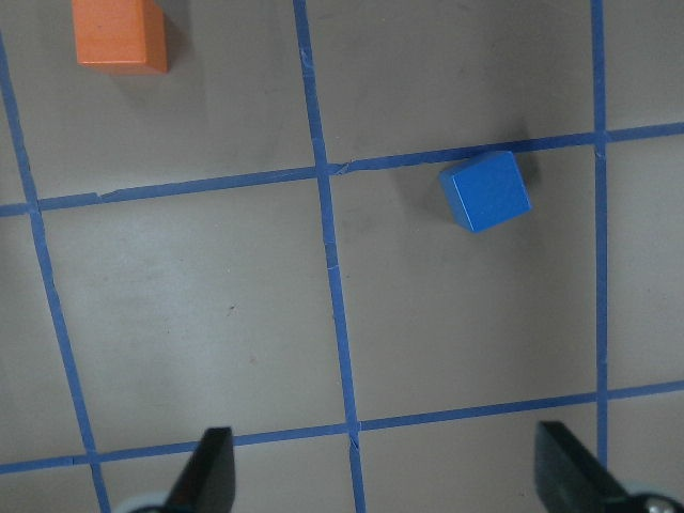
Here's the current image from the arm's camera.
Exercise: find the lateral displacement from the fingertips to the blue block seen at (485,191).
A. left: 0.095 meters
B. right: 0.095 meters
B
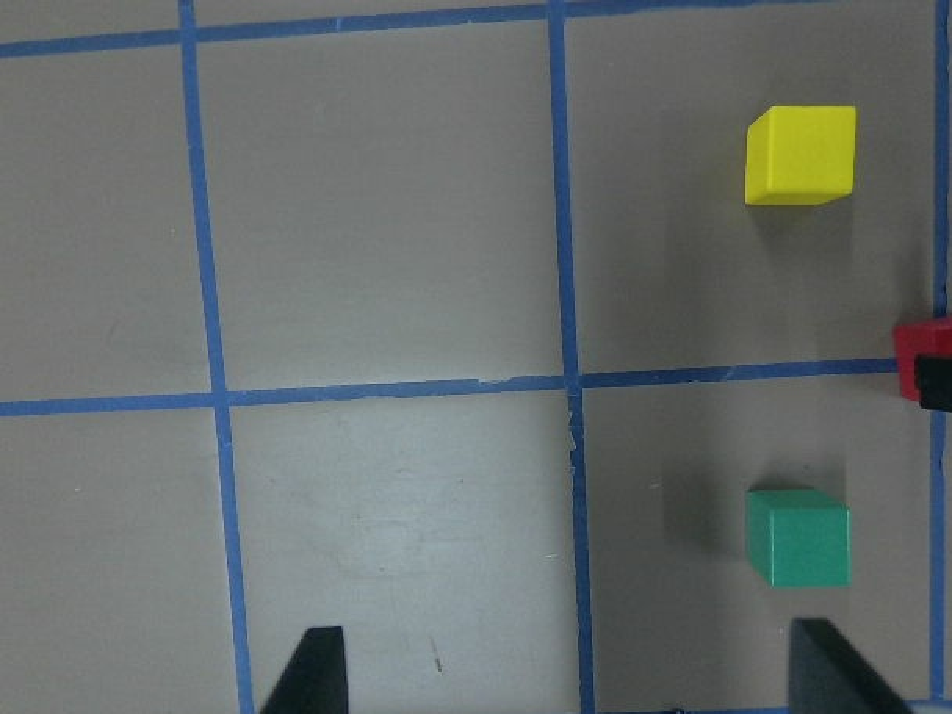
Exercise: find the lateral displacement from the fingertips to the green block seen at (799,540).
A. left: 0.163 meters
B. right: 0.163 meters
B
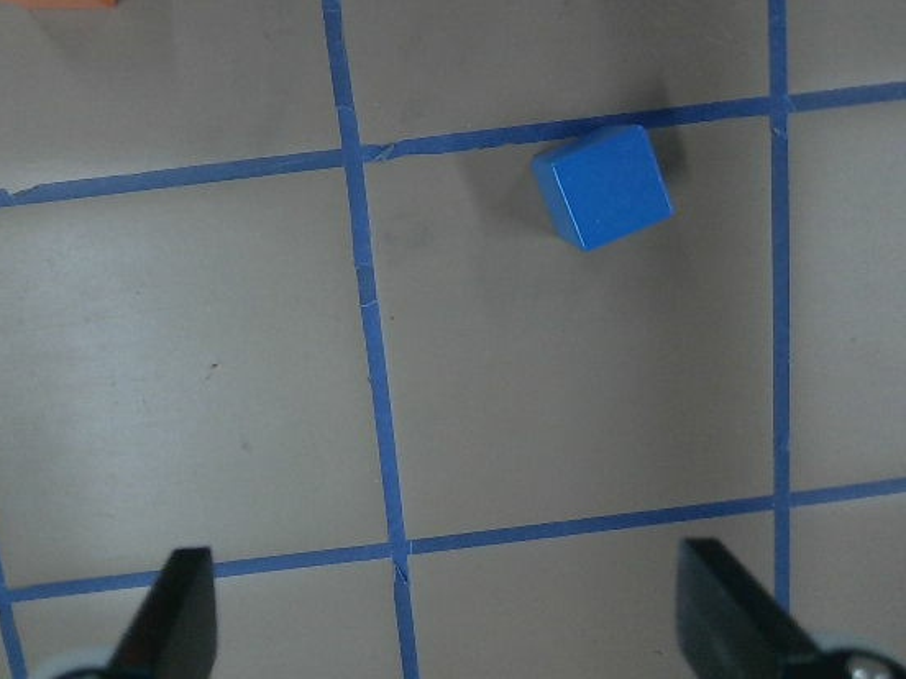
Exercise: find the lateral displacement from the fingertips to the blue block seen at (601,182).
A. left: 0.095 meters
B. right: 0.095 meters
B
